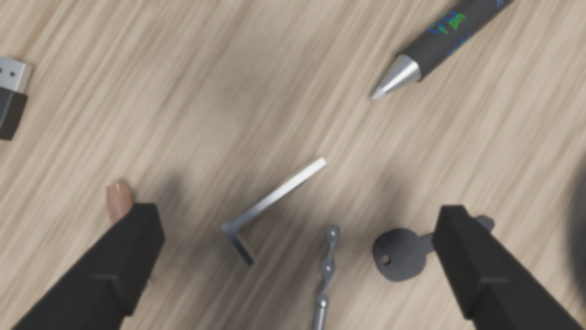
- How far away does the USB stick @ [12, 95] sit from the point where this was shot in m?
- 0.143 meters
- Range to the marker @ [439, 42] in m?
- 0.143 meters
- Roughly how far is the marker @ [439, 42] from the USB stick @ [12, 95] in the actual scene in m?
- 0.170 meters
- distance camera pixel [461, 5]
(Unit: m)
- 0.146 meters
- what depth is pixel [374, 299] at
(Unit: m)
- 0.156 meters
